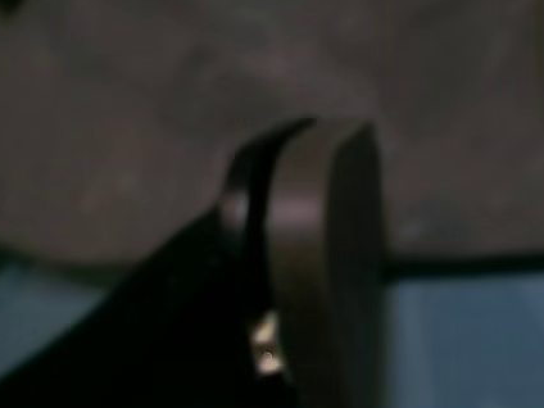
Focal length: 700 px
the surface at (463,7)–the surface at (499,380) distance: 71 mm
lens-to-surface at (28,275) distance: 177 mm
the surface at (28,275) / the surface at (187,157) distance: 51 mm
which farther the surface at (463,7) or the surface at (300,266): the surface at (463,7)
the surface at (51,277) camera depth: 174 mm
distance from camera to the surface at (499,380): 131 mm
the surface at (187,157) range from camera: 151 mm
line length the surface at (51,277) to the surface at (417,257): 83 mm
